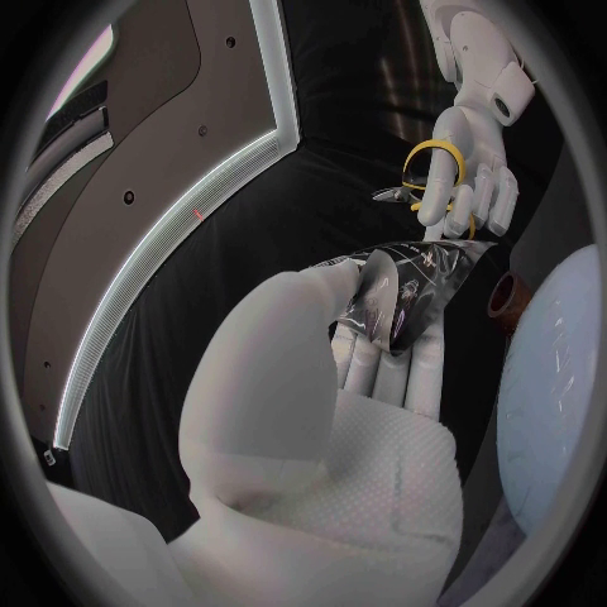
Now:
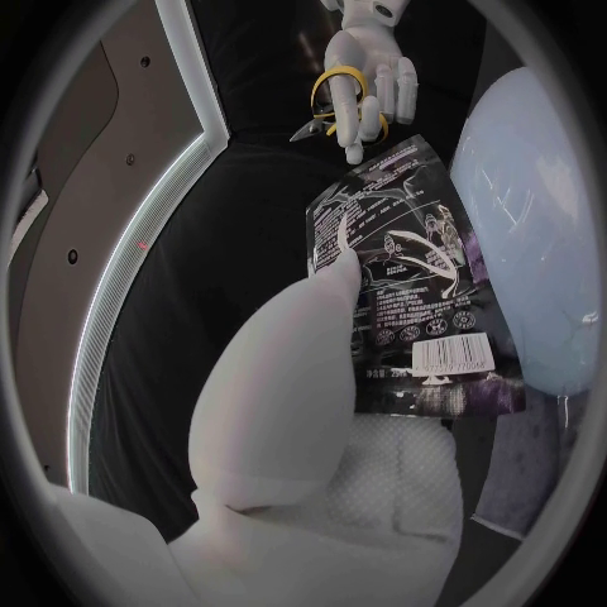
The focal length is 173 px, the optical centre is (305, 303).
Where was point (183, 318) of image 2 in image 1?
[220, 298]
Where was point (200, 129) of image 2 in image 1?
[273, 125]
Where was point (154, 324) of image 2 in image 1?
[191, 291]
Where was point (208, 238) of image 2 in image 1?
[260, 232]
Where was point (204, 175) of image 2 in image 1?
[269, 169]
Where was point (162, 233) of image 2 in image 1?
[218, 209]
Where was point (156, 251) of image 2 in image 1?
[208, 223]
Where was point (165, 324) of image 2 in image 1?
[201, 295]
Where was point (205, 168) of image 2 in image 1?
[271, 163]
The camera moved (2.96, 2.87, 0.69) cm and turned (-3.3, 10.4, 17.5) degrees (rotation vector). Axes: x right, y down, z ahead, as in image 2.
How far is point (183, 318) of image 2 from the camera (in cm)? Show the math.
Same point in image 1: (220, 298)
Lens distortion: too large to triangulate
Depth by eye ≈ 70.6 cm
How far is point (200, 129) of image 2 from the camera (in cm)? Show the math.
Same point in image 1: (273, 125)
Lens distortion: too large to triangulate
Depth by eye ≈ 91.7 cm
